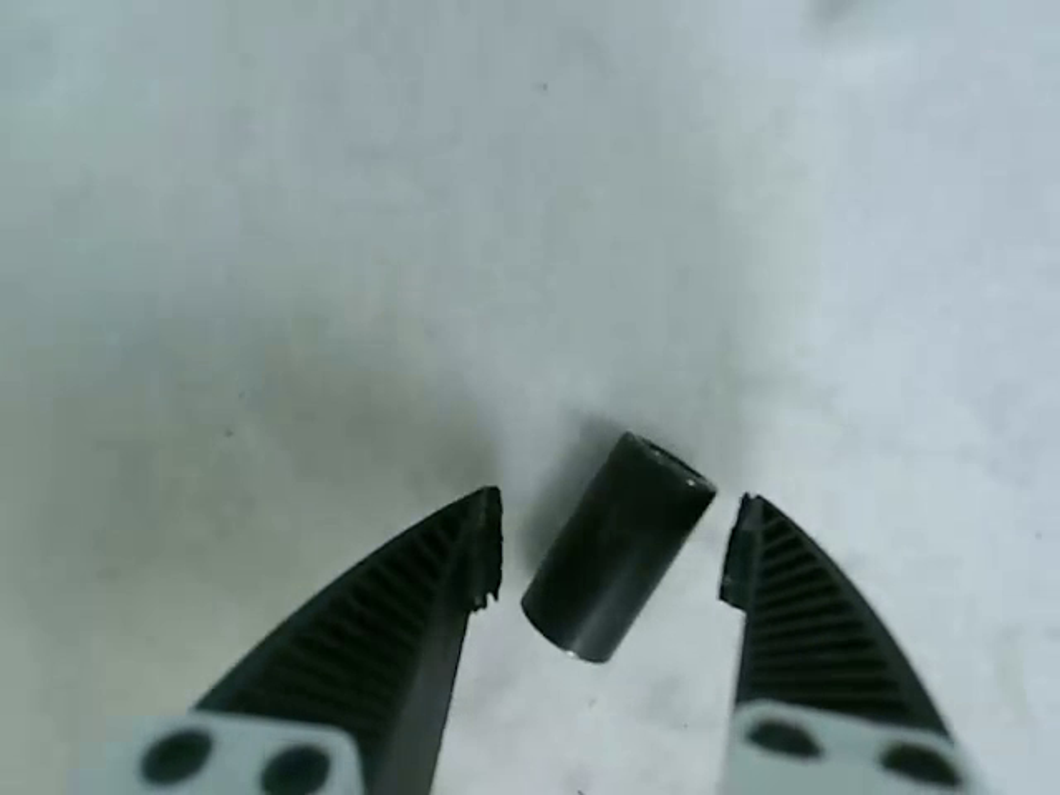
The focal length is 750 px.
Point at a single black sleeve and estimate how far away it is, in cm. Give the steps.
Pixel: (618, 549)
Endpoints: (553, 644), (673, 456)
Size in the image = √((673 - 553)² + (644 - 456)²) = 223 px
Actual size ≈ 3.6 cm
Distance from the camera = focal length · actual size / size in the image = 750 · 3.6 / 223 = 12.1 cm
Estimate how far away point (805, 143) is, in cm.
11.7
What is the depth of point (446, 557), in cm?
10.7
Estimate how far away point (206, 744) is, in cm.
7.4
